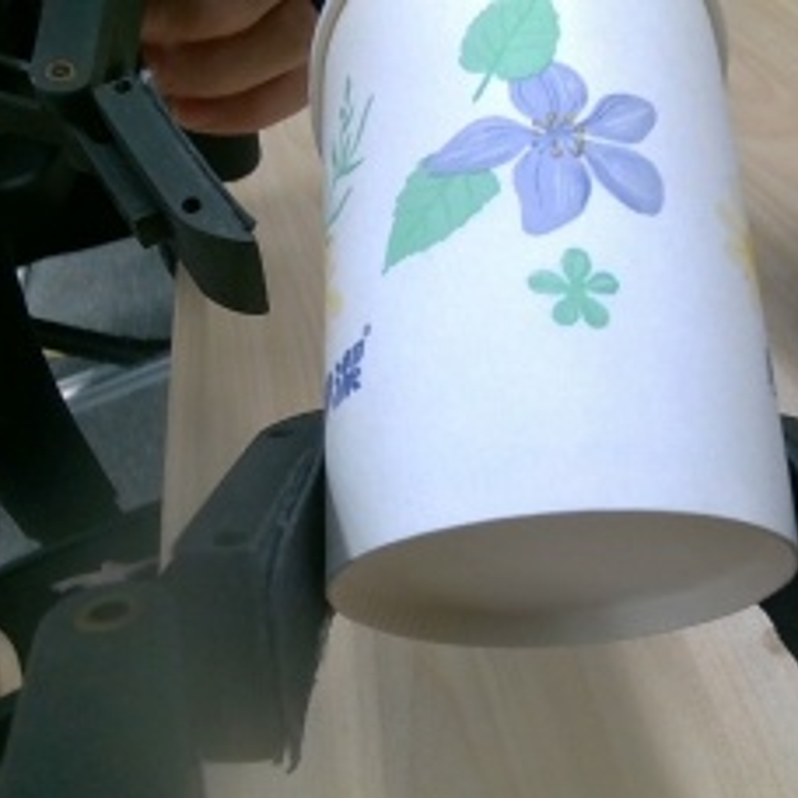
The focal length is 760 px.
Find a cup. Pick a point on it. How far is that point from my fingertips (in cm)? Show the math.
Where the fingertips would meet: at (538, 463), depth ≈ 11.2 cm
Cup: at (558, 509), depth ≈ 6.1 cm
Ahead = object depth − fingertip depth = 6.1 − 11.2 = -5.1 cm
Right of the fingertips ≈ -0.2 cm
Down from the fingertips ≈ 0.1 cm
Distance = √(ahead² + right² + down²) = √((-5.1)² + (-0.2)² + 0.1²) = 5.1 cm
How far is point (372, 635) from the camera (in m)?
0.19
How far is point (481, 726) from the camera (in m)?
0.17
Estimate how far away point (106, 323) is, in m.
1.50
